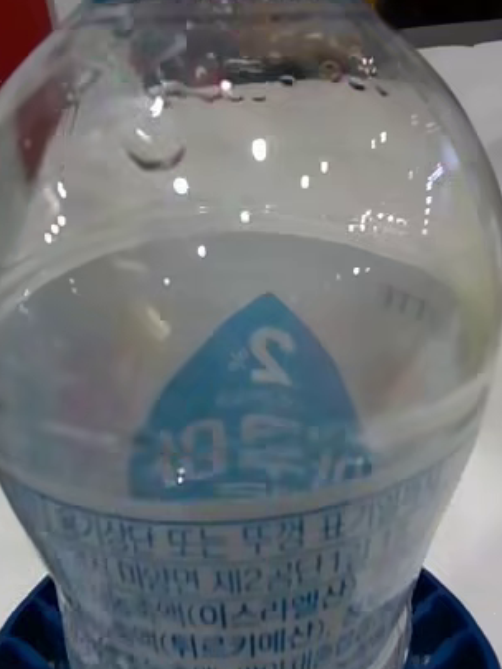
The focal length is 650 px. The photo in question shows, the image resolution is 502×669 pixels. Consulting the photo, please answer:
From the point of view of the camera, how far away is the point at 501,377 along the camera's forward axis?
1.012 ft

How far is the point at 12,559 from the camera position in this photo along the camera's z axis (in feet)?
0.757

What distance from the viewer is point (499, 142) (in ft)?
1.983

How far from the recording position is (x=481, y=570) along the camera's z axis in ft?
0.711

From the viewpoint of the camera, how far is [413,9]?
1.416 m

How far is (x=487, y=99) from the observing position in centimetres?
72.3

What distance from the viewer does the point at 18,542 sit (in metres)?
0.237

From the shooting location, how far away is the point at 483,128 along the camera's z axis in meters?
0.640
